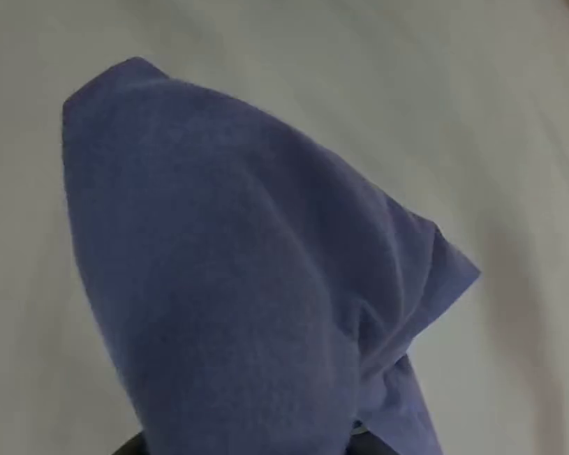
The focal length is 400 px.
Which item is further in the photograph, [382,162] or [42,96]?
[382,162]

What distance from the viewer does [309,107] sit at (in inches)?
10.33

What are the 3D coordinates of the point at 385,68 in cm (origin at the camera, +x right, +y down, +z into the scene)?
(8.6, -13.4, 31.1)

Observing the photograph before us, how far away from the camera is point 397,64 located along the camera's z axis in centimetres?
32.0

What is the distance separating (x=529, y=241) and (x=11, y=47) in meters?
0.451

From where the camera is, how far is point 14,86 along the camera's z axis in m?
0.179

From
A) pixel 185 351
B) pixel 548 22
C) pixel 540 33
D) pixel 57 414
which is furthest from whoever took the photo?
pixel 548 22

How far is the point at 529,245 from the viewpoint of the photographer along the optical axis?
13.56 inches

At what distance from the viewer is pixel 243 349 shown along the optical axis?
7.7 cm

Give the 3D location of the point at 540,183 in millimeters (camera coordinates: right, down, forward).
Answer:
(287, -50, 385)

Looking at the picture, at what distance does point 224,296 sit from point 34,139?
0.167 m

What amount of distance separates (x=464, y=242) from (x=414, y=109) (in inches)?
4.58

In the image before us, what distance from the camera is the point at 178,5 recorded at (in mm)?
238

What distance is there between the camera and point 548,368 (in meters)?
0.319

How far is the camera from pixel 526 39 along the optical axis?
50.3cm

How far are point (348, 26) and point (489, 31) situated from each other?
0.269 meters

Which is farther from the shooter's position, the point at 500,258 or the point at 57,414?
the point at 500,258

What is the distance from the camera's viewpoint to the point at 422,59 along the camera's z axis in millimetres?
341

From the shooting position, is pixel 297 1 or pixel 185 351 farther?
pixel 297 1

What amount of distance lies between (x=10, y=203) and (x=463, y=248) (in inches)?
12.16

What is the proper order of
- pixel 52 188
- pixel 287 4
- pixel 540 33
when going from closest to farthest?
pixel 52 188
pixel 287 4
pixel 540 33

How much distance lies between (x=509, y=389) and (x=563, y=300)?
143 millimetres

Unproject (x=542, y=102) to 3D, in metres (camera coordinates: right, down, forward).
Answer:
(0.352, -0.170, 0.453)
